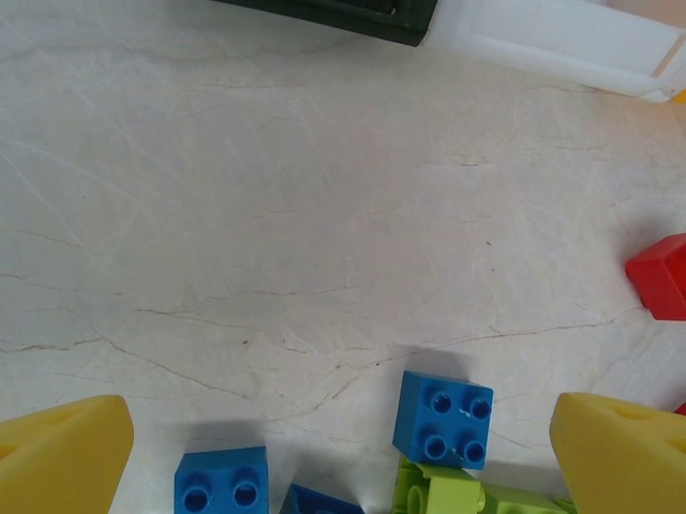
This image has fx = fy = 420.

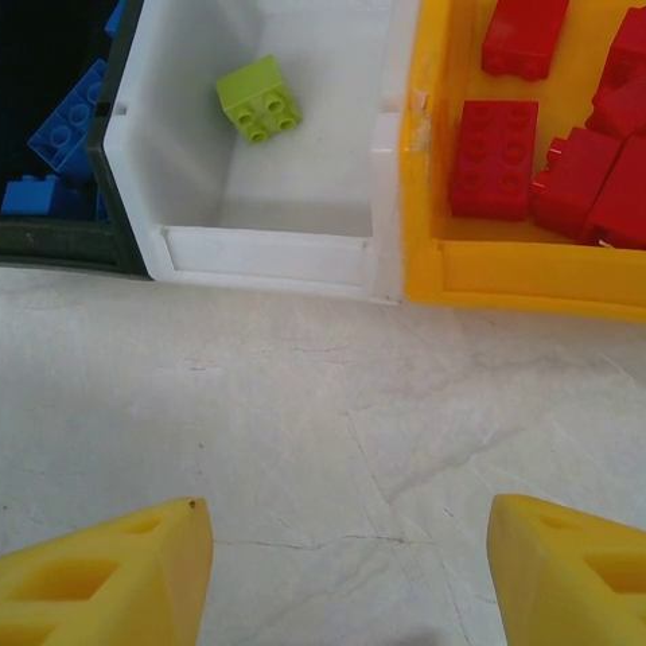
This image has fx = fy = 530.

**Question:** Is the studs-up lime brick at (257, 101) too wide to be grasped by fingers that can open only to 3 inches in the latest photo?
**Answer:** no

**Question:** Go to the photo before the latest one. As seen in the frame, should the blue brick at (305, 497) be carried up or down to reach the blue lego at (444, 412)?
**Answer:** up

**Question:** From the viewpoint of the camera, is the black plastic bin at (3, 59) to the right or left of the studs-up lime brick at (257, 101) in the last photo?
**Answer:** left

